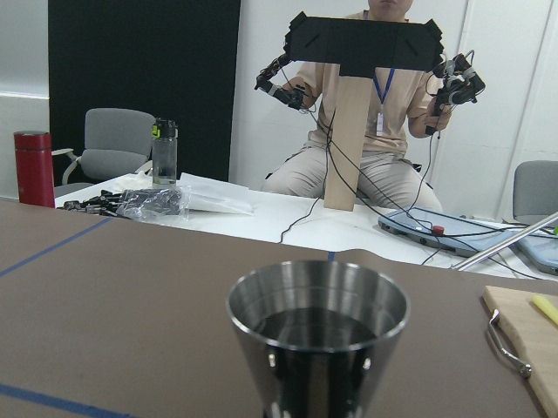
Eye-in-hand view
please estimate depth for pixel (132, 205)
A. 37.5in B. 22.6in
=> A
please estimate depth for pixel (480, 34)
A. 87.3in B. 41.5in C. 19.8in
=> A
please estimate depth for pixel (499, 183)
A. 65.7in B. 95.6in C. 139.1in D. 45.2in
=> B
